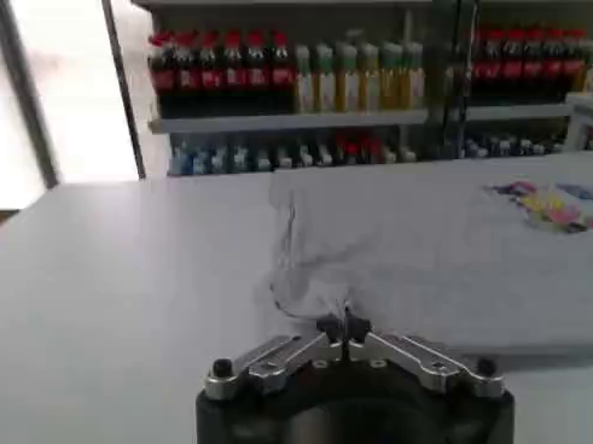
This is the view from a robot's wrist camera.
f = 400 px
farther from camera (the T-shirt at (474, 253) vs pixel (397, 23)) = pixel (397, 23)
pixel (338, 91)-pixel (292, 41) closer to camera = pixel (338, 91)
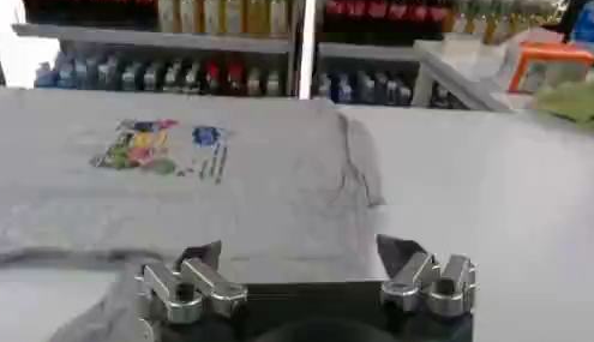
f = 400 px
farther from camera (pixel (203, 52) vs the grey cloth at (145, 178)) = pixel (203, 52)
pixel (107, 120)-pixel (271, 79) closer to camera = pixel (107, 120)
